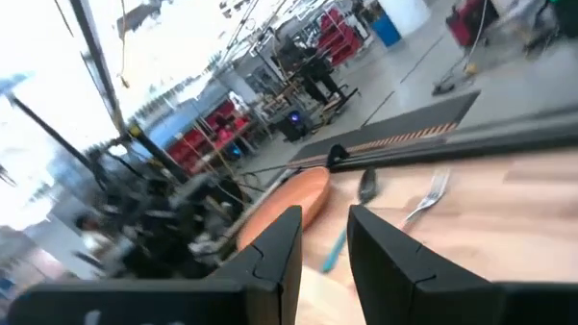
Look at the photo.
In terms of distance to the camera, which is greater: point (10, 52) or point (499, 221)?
Point (10, 52)
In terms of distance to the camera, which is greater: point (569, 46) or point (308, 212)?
Point (569, 46)
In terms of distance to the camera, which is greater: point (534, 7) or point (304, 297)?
Point (534, 7)
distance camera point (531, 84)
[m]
2.46m
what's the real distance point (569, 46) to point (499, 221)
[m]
3.20m
